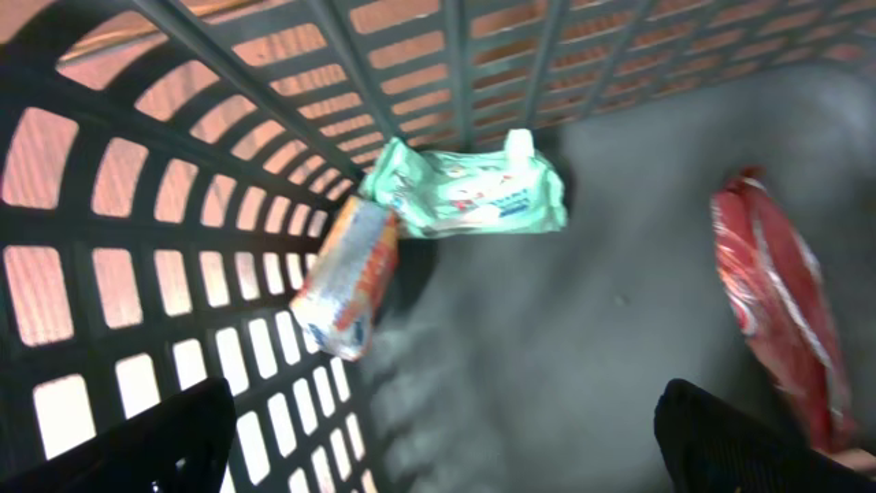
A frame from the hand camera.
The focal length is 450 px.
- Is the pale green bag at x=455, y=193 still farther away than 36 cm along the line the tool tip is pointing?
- No
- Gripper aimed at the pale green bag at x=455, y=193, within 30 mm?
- Yes
